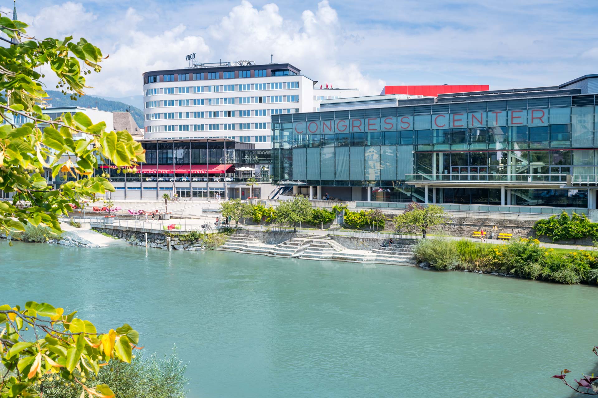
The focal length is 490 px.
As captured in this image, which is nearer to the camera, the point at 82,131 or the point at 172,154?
the point at 82,131

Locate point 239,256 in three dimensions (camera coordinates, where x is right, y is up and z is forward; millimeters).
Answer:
(-4863, -4685, 40188)

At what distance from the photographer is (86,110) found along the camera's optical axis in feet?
207

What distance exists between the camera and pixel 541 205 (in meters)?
42.3

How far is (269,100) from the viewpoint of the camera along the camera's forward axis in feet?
237

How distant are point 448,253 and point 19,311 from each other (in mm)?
32469

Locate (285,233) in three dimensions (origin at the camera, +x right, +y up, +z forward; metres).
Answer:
(-1.15, -2.98, 43.00)

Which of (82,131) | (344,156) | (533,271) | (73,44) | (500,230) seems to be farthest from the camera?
(344,156)

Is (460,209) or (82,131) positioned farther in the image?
(460,209)

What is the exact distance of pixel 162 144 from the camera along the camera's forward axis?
225 feet

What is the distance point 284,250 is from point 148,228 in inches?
555

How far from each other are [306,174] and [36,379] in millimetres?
48444

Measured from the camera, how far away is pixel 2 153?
3.20 m

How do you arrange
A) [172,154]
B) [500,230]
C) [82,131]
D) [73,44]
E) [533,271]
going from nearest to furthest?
[82,131]
[73,44]
[533,271]
[500,230]
[172,154]

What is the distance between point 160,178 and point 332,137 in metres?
28.9

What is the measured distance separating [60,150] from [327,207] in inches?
1634

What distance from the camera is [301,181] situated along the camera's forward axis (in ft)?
172

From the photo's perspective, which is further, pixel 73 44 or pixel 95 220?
pixel 95 220

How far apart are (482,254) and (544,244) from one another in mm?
5568

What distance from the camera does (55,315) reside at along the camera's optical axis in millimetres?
3701

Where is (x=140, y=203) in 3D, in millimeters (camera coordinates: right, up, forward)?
(-19123, -506, 59281)

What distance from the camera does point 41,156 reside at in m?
3.63

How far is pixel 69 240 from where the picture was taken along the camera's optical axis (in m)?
45.3
